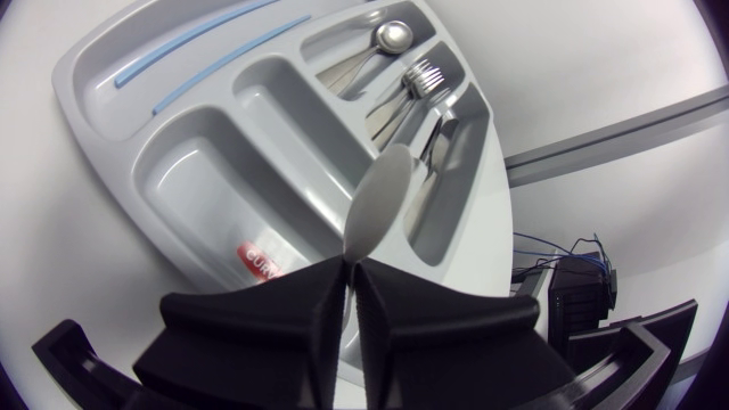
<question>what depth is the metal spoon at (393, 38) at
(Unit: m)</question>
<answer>It's 0.266 meters away.</answer>
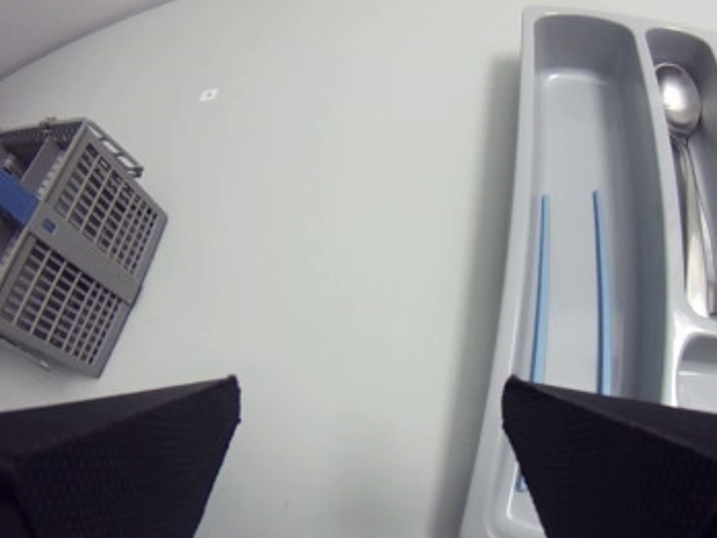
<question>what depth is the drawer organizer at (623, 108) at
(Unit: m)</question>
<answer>It's 0.293 meters away.</answer>
